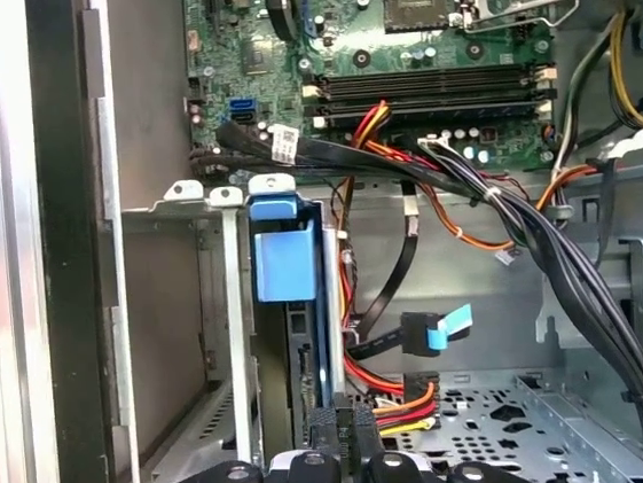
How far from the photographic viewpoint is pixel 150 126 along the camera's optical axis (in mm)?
252

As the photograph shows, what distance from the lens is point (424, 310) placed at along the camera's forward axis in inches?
12.84

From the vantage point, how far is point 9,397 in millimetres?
347

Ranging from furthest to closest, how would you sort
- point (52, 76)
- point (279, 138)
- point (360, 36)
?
point (360, 36)
point (279, 138)
point (52, 76)

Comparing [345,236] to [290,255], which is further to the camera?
[345,236]

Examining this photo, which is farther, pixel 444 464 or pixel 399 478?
pixel 444 464

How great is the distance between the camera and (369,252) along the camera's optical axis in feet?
1.068

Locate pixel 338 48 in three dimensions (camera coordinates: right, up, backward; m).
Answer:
(0.012, 0.130, -0.305)

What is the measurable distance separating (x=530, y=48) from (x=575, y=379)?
0.217 metres

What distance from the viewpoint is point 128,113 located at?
226 millimetres

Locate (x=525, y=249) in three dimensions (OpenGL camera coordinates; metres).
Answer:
(0.142, -0.006, -0.319)

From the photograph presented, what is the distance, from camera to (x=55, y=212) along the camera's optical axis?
6.21 inches

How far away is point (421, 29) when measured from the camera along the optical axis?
30.1 centimetres

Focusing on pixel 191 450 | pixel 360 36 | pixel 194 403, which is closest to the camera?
pixel 191 450

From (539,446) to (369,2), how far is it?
11.26 inches

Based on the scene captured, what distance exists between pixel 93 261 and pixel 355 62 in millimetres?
219

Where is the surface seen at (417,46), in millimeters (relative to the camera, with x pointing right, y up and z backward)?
(64, 130, -303)

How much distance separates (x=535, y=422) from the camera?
0.855 feet

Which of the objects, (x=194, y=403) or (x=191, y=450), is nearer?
(x=191, y=450)

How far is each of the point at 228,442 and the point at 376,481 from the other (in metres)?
0.135

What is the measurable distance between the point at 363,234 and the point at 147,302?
155 mm

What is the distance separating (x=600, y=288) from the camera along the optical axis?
0.212m

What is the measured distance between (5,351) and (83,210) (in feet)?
0.871
